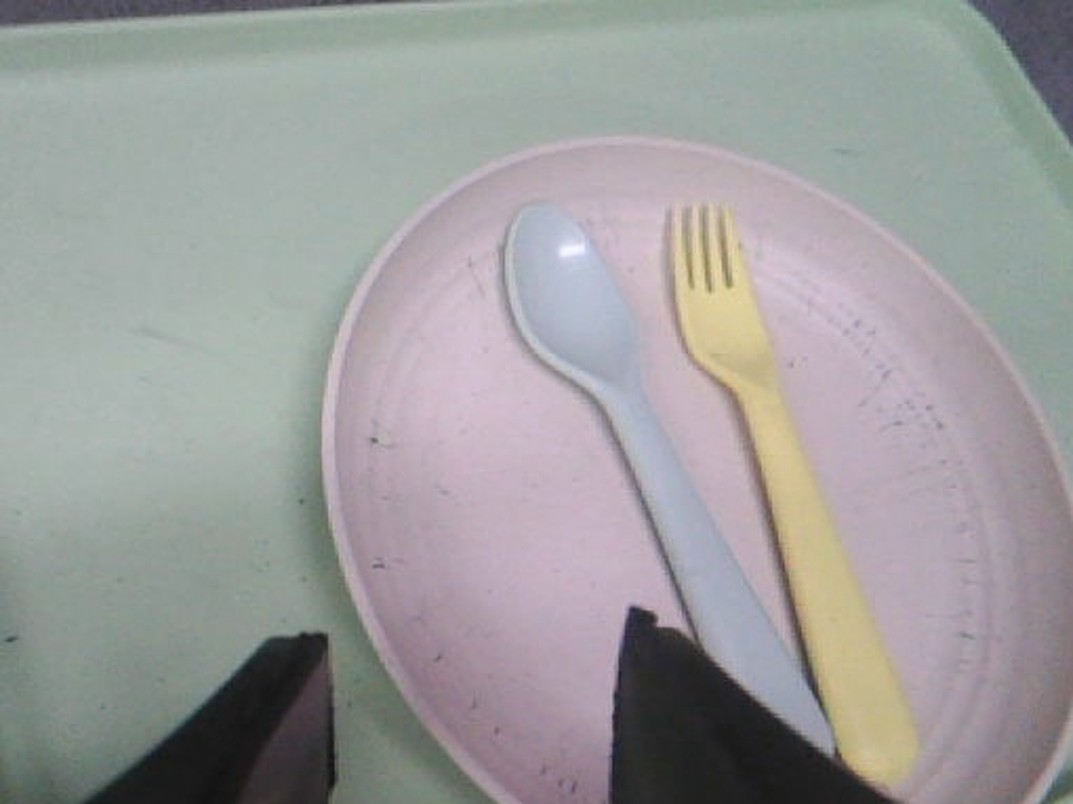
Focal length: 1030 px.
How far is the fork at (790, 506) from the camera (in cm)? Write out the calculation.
True size ≈ 16.3 cm
Edges: (683, 210), (890, 782)
Size in the image = √((890 - 683)² + (782 - 210)²) = 608 px
Depth = focal length × true size / size in the image = 1030 × 16.3 / 608 = 27.6 cm
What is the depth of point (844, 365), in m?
0.306
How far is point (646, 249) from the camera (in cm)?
30.0
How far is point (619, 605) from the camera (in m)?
0.253
